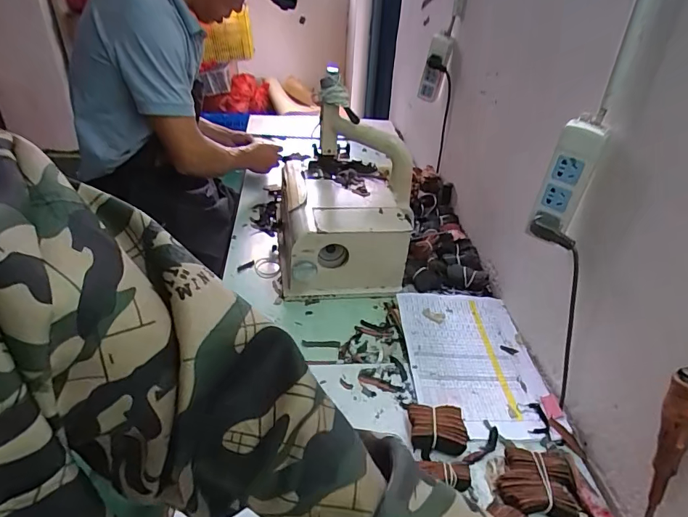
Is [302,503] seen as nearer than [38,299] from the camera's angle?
No

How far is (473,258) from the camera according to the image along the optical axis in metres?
0.928

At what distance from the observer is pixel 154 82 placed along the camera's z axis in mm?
791

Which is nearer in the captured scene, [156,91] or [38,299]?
[38,299]

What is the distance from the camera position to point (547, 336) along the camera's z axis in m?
0.751

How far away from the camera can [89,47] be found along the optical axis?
77.6 cm

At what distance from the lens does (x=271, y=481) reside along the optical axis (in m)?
0.270

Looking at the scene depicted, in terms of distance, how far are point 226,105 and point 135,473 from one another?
2706mm

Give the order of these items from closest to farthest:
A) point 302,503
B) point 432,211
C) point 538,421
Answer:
point 302,503
point 538,421
point 432,211

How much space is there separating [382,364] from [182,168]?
56.5cm

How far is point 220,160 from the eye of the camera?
3.084 feet

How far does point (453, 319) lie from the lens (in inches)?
31.40

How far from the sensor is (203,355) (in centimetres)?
25.4

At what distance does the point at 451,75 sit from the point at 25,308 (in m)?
1.057

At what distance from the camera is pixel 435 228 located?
1058 mm

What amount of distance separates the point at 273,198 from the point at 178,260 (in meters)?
0.885

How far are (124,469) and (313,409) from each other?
144 millimetres

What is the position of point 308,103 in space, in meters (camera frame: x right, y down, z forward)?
(-0.206, -0.906, 2.579)

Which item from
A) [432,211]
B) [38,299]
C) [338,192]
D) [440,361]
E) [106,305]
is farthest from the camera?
[432,211]

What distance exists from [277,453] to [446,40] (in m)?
0.996

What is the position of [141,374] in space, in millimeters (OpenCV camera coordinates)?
(-111, 63, 241)

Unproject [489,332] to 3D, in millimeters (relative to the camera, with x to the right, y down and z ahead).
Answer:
(259, 131, 785)

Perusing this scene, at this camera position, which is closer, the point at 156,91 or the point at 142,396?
the point at 142,396
